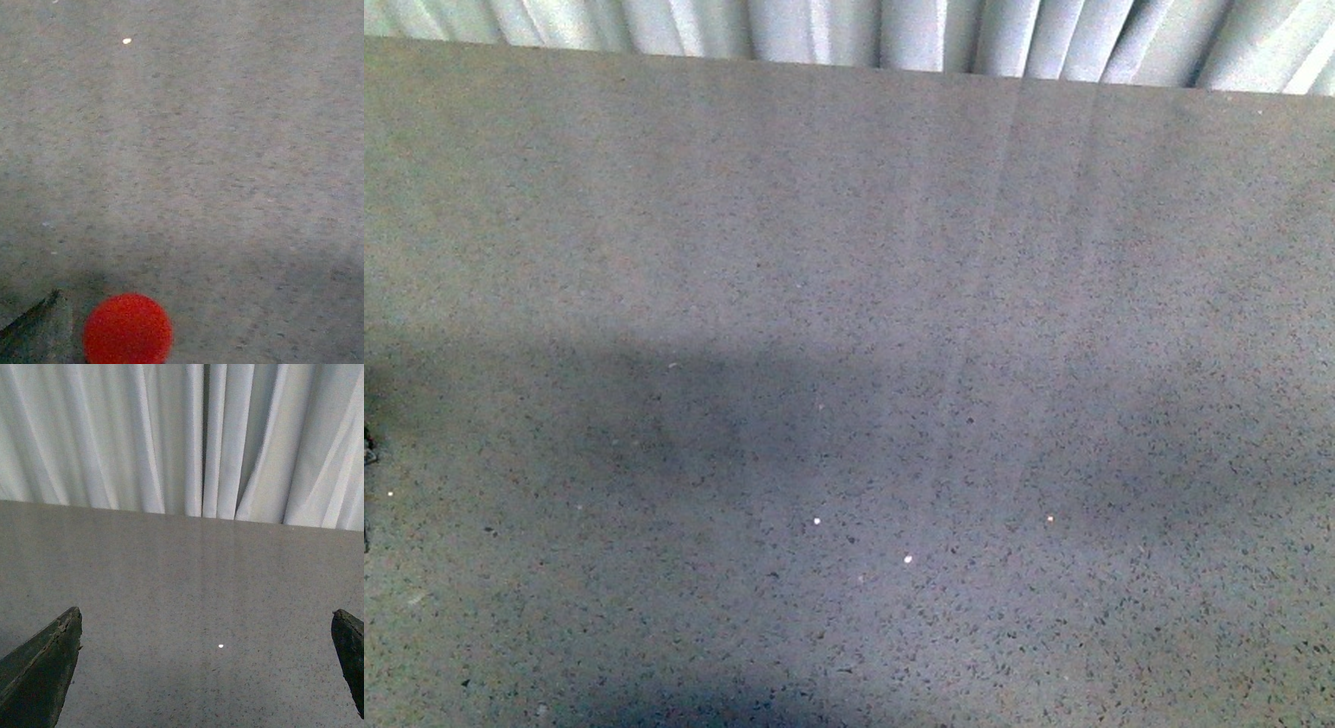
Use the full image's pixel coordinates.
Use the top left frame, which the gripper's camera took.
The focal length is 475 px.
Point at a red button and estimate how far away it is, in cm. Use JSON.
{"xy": [127, 336], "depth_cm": 19.6}
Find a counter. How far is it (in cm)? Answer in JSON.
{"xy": [313, 132], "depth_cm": 39.3}
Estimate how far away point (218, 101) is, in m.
0.395
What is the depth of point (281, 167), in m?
0.363
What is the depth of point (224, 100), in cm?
39.6
